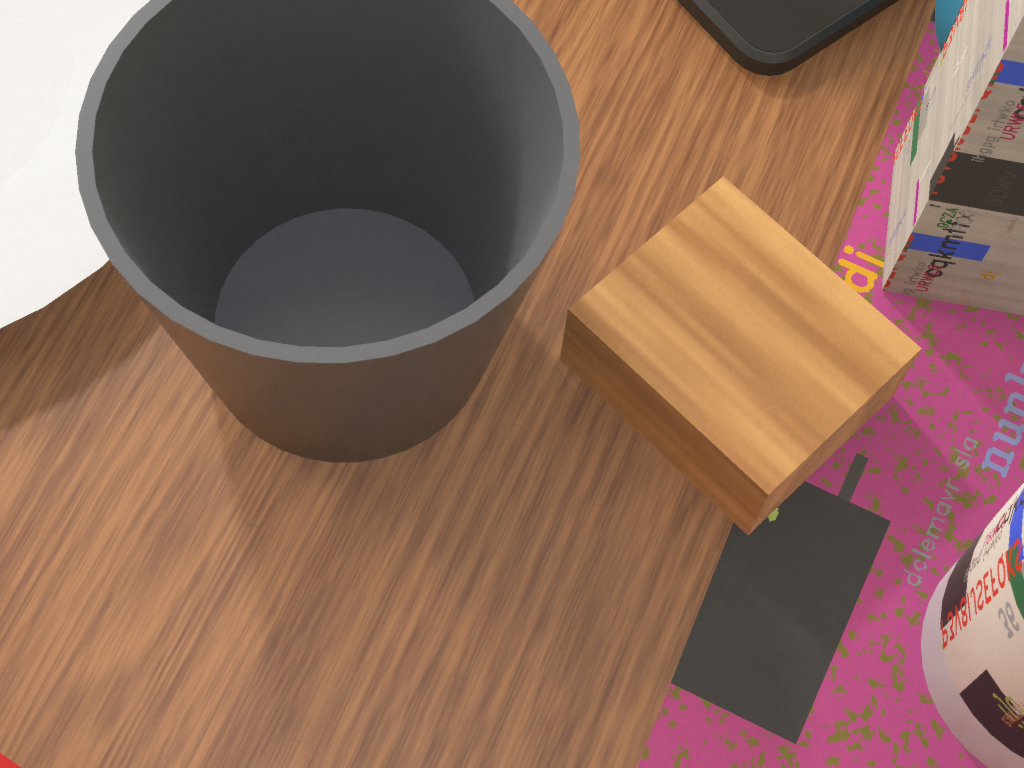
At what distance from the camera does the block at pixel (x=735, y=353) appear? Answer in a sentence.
The camera is separated from the block at pixel (x=735, y=353) by 35.5 centimetres.
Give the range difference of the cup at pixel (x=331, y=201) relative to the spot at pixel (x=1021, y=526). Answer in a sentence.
Along the optical axis, the cup at pixel (x=331, y=201) is offset behind the spot at pixel (x=1021, y=526) by 8.8 centimetres.
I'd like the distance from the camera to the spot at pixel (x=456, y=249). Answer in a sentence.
The spot at pixel (x=456, y=249) is at a depth of 38.1 centimetres.
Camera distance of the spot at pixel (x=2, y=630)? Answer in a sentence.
The range from the camera to the spot at pixel (x=2, y=630) is 34.8 centimetres.
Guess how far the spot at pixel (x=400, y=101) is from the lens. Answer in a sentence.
The distance between the lens and the spot at pixel (x=400, y=101) is 35.8 centimetres.
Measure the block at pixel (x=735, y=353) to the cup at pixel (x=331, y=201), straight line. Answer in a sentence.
Measured in 3D, the distance from the block at pixel (x=735, y=353) to the cup at pixel (x=331, y=201) is 9.8 centimetres.
